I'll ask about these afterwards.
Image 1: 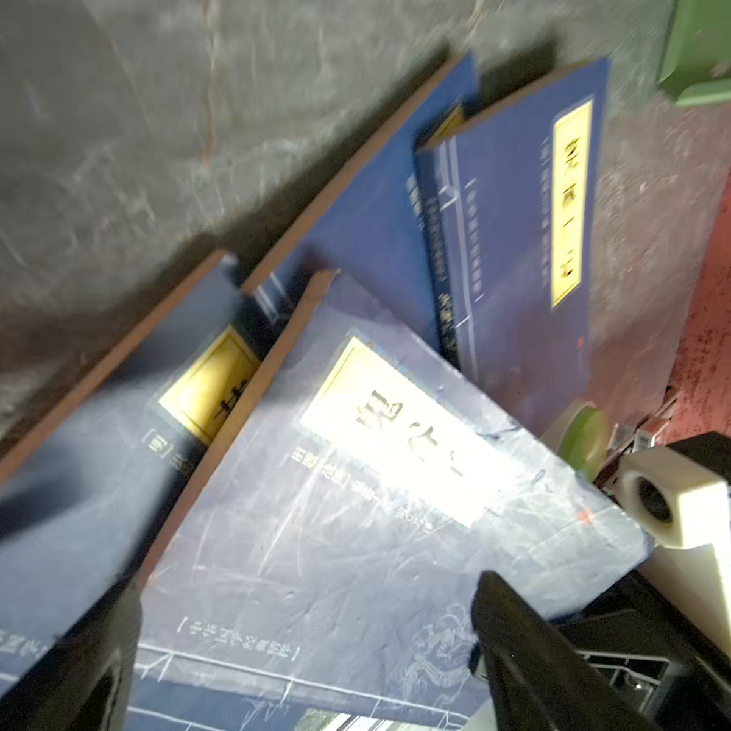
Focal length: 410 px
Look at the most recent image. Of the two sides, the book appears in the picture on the left.
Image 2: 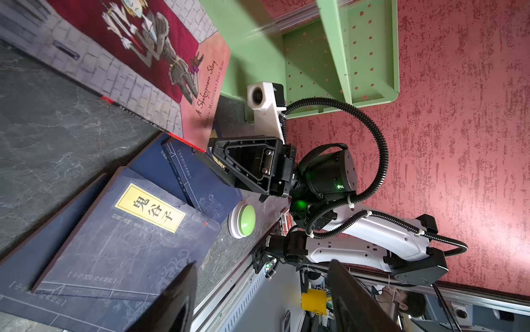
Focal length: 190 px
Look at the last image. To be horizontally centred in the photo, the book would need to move right.
